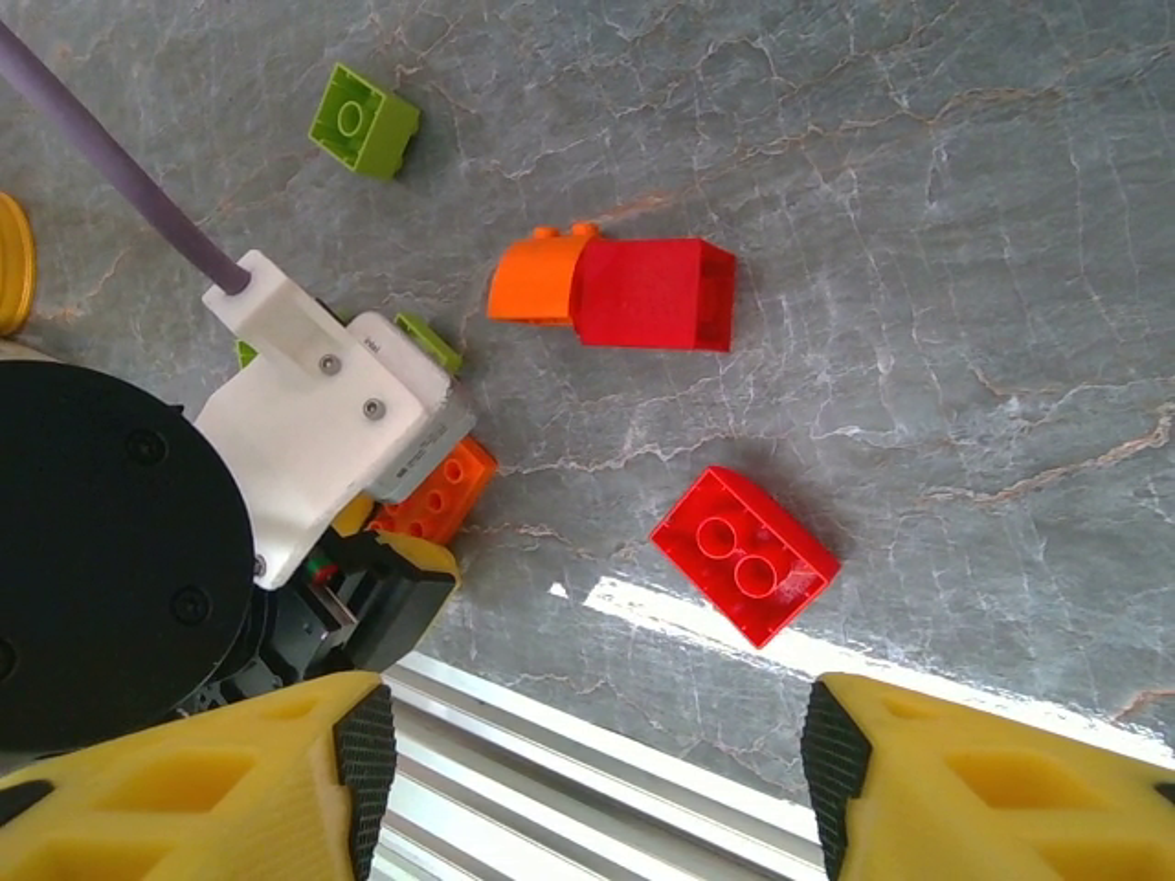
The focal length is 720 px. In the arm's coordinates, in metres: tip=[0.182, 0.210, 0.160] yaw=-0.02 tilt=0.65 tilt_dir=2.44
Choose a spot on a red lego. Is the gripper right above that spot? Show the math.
Red lego: pixel (744, 557)
Going straight down, the gripper lands at: (843, 523)
Offset right in the image ≈ -0.023 m
Offset up in the image ≈ -0.008 m
Image right, in the arm's axes = (cos(yaw), sin(yaw)) = (cos(-0.02), sin(-0.02)) = (1.000, -0.020)
Image up, in the arm's axes = (-sin(yaw), cos(yaw)) = (0.020, 1.000)
Move = offset right × image right + offset up × image up = -0.023 × (1.000, -0.020) + (-0.008) × (0.020, 1.000) = (-0.023, -0.008) m
New position = tip + move = (0.182, 0.210) + (-0.023, -0.008) = (0.159, 0.202) m
Distance to move = √((-0.023)² + (-0.008)²) = 0.024 m
Lined up (within 0.02 m)? 0.024 ≥ 0.02, so no
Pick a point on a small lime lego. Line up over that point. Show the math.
Small lime lego: pixel (364, 120)
Going straight down, the gripper lands at: (843, 523)
Offset right in the image ≈ -0.173 m
Offset up in the image ≈ 0.145 m
Image right, in the arm's axes = (cos(yaw), sin(yaw)) = (cos(-0.02), sin(-0.02)) = (1.000, -0.020)
Image up, in the arm's axes = (-sin(yaw), cos(yaw)) = (0.020, 1.000)
Move = offset right × image right + offset up × image up = -0.173 × (1.000, -0.020) + 0.145 × (0.020, 1.000) = (-0.170, 0.148) m
New position = tip + move = (0.182, 0.210) + (-0.170, 0.148) = (0.012, 0.358) m
Distance to move = √((-0.170)² + 0.148²) = 0.225 m
Lined up before moving (within 0.02 m)? 0.225 ≥ 0.02, so no
